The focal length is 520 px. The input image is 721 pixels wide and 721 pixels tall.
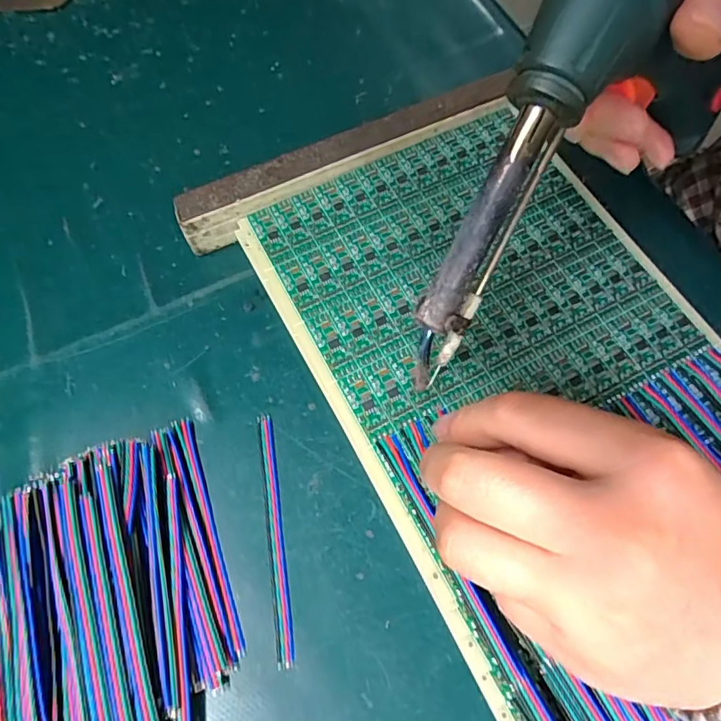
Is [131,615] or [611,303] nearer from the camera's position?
[131,615]

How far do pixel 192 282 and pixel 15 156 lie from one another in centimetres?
13.9

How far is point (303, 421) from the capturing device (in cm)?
23.6

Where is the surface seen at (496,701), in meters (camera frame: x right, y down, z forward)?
(0.049, 0.123, 0.189)

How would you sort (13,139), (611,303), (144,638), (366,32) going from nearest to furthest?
(144,638), (611,303), (13,139), (366,32)

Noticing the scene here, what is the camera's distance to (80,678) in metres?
0.182

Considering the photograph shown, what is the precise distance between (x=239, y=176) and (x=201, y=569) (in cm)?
17.9

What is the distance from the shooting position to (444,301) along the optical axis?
19.0 cm

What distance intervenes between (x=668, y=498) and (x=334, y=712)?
14.1 cm

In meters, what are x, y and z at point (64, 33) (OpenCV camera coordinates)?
(-0.193, -0.213, 0.341)

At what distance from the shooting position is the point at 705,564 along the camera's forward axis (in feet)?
0.431

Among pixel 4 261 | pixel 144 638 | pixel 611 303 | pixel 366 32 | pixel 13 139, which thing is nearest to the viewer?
pixel 144 638

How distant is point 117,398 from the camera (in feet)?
0.778

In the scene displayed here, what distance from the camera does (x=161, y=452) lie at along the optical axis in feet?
0.728

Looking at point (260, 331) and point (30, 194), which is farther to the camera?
point (30, 194)

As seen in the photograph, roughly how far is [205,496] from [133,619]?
5.1cm

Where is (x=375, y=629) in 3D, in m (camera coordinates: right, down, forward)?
(0.006, 0.104, 0.202)

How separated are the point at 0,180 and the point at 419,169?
0.229m

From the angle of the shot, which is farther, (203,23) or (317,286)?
(203,23)

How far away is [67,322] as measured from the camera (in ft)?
0.839

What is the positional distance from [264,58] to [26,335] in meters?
0.220

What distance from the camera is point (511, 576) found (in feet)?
0.474

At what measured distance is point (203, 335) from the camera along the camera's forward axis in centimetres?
25.4
